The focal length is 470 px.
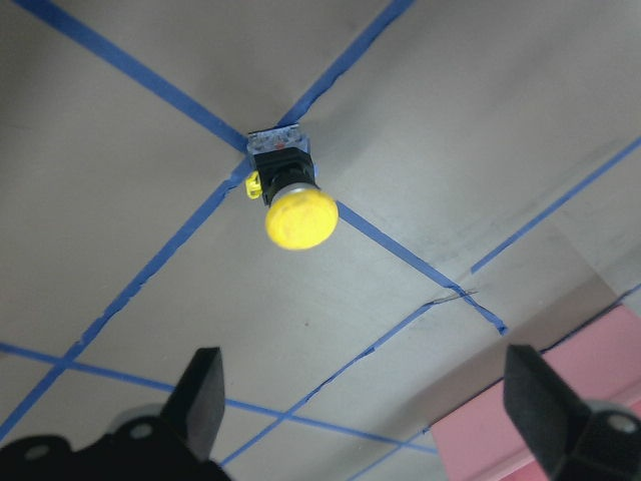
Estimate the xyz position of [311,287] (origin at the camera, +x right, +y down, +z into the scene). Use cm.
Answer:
(-1.4, 4.0, 39.2)

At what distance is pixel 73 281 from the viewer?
321 mm

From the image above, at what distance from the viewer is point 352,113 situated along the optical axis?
29.4 cm

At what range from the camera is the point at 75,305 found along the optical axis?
1.102 feet

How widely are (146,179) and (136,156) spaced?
0.66 inches

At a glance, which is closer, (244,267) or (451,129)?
(451,129)

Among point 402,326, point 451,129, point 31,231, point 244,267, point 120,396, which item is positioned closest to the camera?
point 31,231

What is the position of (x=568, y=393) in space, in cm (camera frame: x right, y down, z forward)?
(5.7, 3.7, 11.2)

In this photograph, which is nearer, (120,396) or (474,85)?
(474,85)

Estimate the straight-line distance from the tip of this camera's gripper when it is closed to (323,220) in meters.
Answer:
0.101

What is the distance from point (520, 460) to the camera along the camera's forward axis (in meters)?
0.548

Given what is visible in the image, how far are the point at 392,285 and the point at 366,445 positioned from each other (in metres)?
0.321

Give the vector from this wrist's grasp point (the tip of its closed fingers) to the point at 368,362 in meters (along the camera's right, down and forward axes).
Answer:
(0.030, 0.092, 0.337)

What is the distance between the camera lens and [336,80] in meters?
0.276

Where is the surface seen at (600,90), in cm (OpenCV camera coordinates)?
(19.6, -10.7, 33.6)

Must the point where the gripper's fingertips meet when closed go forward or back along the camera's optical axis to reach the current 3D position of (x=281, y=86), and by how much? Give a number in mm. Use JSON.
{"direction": "forward", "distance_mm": 110}

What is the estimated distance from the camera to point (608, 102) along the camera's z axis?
0.346 m

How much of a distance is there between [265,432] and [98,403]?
0.634ft

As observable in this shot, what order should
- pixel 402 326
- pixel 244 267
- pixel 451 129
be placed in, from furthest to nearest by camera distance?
pixel 402 326
pixel 244 267
pixel 451 129

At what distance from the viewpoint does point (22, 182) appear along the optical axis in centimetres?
26.6

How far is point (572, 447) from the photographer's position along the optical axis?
9.1 cm

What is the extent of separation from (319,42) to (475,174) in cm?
16.5

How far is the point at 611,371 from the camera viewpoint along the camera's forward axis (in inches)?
21.05

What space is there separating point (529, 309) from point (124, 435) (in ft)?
1.631

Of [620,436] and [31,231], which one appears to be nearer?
[620,436]

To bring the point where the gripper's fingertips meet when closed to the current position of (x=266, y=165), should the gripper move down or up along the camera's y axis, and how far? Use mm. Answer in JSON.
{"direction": "up", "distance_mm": 80}

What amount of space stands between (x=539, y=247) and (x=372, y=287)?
6.60 inches
